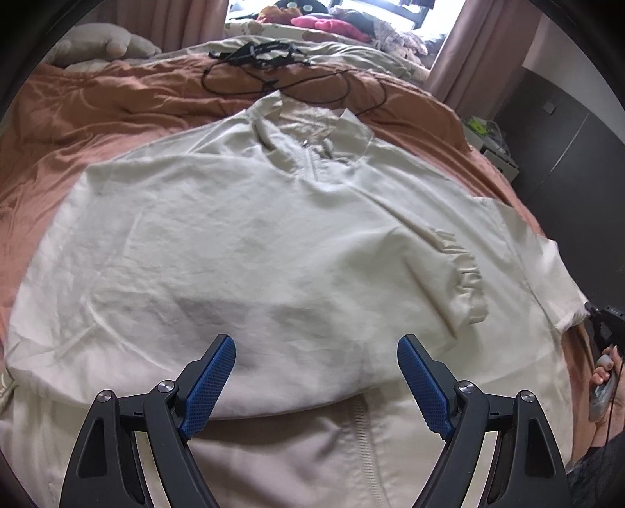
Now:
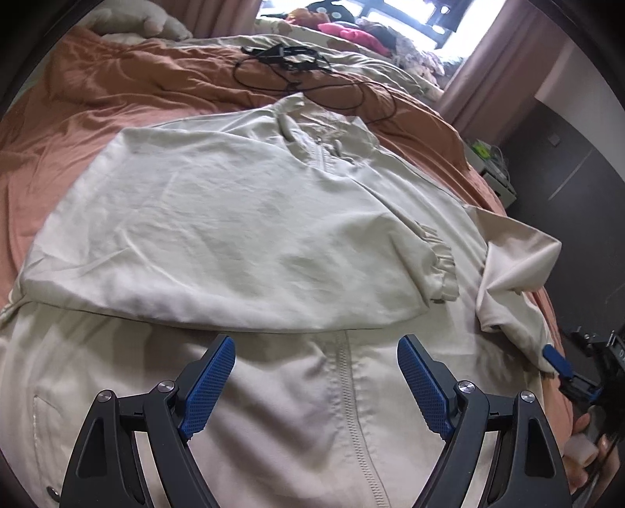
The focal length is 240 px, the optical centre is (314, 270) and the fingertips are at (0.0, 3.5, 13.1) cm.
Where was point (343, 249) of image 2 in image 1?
[349, 287]
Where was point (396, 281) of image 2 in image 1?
[418, 317]
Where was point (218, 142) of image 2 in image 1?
[185, 166]
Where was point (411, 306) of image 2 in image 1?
[438, 344]
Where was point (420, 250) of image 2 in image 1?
[442, 271]
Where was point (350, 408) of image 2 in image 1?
[373, 475]
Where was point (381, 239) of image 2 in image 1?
[395, 264]
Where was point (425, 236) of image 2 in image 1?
[444, 247]
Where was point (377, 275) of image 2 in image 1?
[395, 313]
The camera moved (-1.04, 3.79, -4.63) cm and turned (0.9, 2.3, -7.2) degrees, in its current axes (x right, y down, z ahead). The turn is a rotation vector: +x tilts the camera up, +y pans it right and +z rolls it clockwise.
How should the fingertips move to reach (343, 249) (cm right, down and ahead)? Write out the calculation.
In image 1: (349, 287)
Lens distortion: small
Corrected for the turn = (349, 287) rotated by (-0.9, -2.3, 7.2) degrees = (337, 294)
Shift in y = 294 - 249 = 45 px
Pixels from centre = 294 - 270 = 24 px
Depth = (focal length · move down - pixels from centre · move ahead) / shift = (240 · 3.79 - 24 · (-4.63)) / 45 = (909.6 - (-111.12)) / 45 = 1020.72 / 45 = 22.7 cm
Right of the camera = (x - centre x) · depth / focal length = (343 - 314) · 22.7 / 240 = 2.7 cm
Down from the camera = (y - centre y) · depth / focal length = (249 - 270) · 22.7 / 240 = -2.0 cm
From the fingertips = (right, down, depth) - fingertips = (2.7, -2.0, 22.7) - (0.0, 3.5, 13.1) = (2.7, -5.5, 9.6) cm
Between the fingers? no
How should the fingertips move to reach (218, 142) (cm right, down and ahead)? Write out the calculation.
In image 1: (185, 166)
Lens distortion: too large to triangulate
Estimated depth ≈ 25.5 cm
Right of the camera ≈ -12.1 cm
Down from the camera ≈ -16.4 cm
From the fingertips = (right, down, depth) - fingertips = (-12.1, -16.4, 25.5) - (0.0, 3.5, 13.1) = (-12.1, -19.9, 12.4) cm
Between the fingers? no
